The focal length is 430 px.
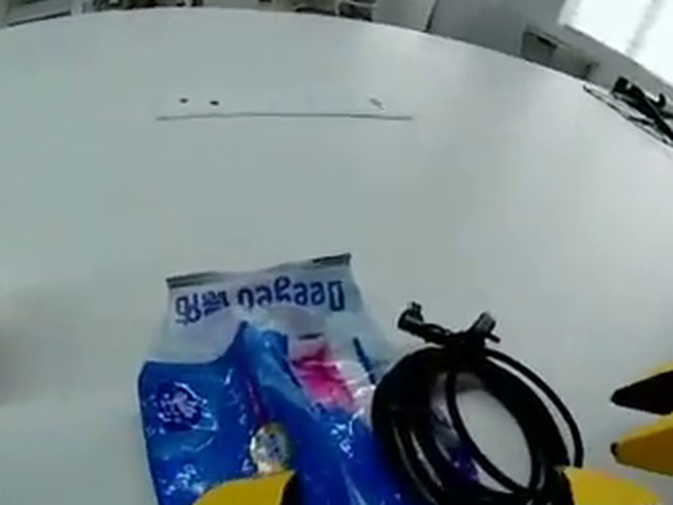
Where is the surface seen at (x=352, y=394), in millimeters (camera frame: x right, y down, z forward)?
(6, 62, 183)

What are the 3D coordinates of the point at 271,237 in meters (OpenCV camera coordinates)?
(-0.042, -0.010, 0.276)

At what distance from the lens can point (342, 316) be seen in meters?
0.22

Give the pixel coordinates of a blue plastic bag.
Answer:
[308, 473]

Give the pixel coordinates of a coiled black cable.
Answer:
(474, 424)

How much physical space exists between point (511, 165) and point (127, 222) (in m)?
0.40

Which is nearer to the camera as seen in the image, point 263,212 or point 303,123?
point 263,212

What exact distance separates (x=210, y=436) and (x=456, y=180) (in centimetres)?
32.3

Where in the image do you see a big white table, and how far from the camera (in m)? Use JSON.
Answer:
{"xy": [271, 110], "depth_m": 0.425}

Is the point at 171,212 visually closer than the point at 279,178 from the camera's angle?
Yes

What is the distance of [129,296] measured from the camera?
21.6 centimetres

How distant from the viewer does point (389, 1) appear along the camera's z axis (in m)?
2.94

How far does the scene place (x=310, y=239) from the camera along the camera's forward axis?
0.924 feet

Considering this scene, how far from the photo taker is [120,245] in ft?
0.80

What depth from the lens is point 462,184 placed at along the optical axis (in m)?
0.39

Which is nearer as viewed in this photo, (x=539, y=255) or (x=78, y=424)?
(x=78, y=424)

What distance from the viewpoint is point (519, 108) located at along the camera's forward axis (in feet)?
2.19

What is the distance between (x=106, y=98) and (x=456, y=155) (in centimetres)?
38.4

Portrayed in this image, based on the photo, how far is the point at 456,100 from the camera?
1.956 feet

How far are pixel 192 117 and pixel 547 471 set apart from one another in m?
0.40
